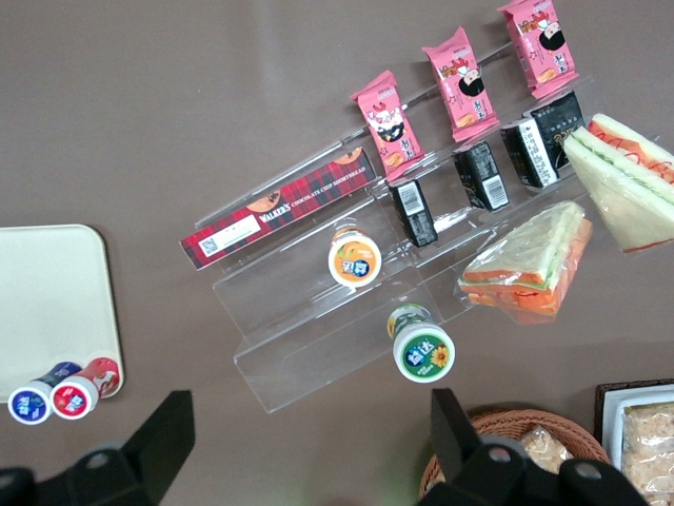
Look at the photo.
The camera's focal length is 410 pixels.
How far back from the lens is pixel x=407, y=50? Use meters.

0.543

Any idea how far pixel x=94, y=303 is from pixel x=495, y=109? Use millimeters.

640

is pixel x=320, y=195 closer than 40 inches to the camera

yes

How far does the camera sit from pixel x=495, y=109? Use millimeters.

555

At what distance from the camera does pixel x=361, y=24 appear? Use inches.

21.1

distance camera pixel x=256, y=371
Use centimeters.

46.7

